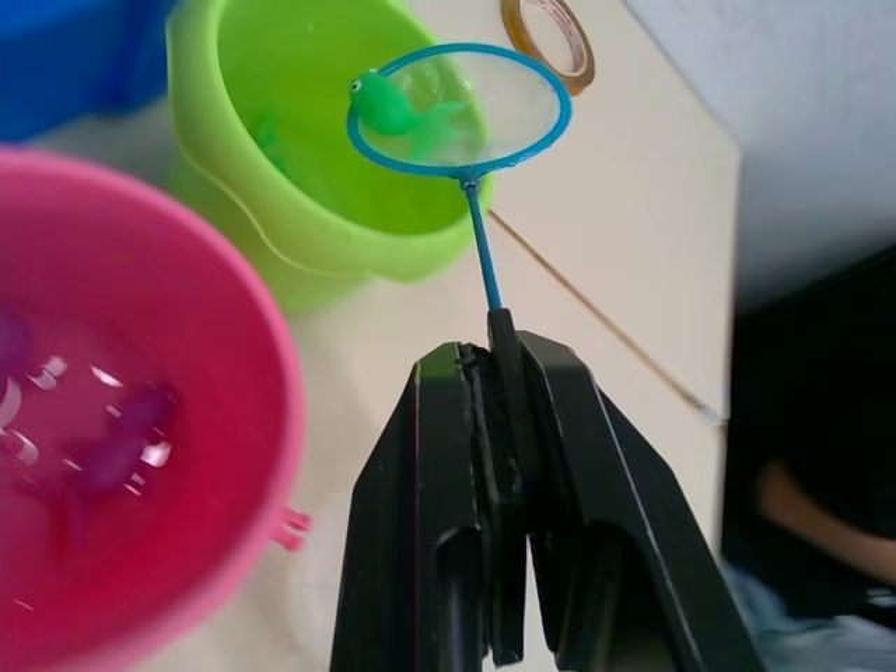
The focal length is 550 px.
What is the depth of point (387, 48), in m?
0.207
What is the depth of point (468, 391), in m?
0.075
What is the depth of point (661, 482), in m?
0.062
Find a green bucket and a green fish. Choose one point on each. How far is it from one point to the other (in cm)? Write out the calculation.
Green bucket: at (333, 224), depth ≈ 15.8 cm
Green fish: at (384, 108), depth ≈ 17.6 cm
Gap across the image ≈ 4.3 cm
Depth gap = 17.6 - 15.8 = 1.8 cm
Distance = √(gap across the image² + depth gap²) = √(4.3² + 1.8²) = 4.7 cm
